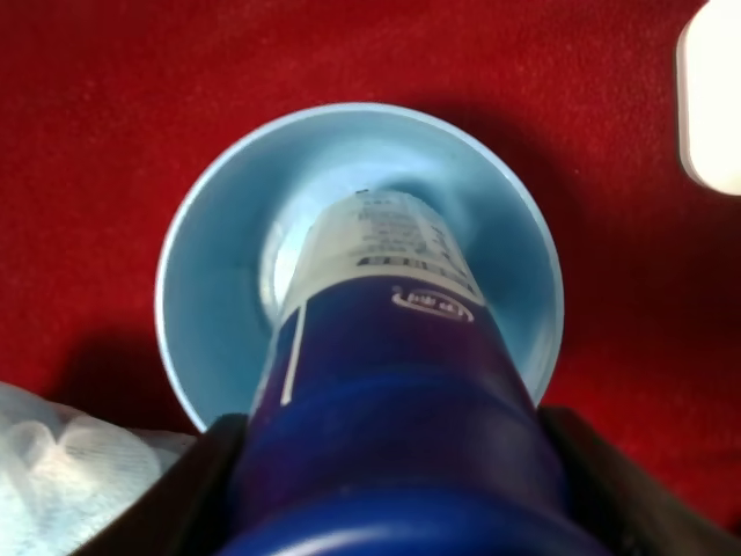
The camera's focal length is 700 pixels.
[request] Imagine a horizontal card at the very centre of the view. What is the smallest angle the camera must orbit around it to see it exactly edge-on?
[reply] ~81 degrees
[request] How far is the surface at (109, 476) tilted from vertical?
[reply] ~26 degrees
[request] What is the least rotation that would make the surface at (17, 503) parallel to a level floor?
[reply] ~41 degrees
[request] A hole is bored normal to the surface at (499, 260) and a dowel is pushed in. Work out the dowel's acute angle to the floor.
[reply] ~26 degrees
